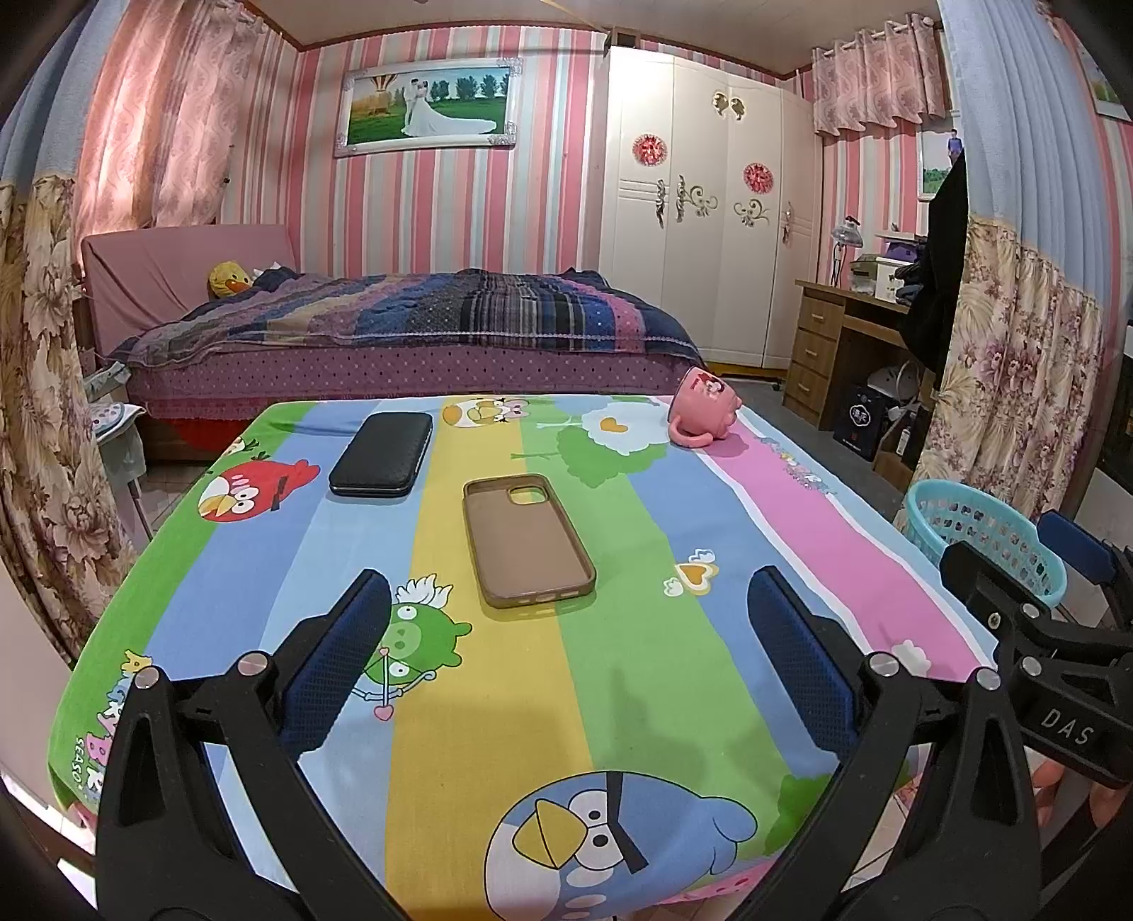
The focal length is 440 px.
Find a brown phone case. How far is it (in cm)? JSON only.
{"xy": [529, 555], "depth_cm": 30.7}
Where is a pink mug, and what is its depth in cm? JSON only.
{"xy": [702, 414], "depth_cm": 49.2}
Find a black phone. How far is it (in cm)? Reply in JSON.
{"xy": [379, 465], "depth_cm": 38.3}
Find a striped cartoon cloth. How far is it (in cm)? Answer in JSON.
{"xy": [607, 753], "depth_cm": 17.4}
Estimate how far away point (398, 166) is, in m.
2.46
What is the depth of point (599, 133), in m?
2.34
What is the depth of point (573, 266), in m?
2.97
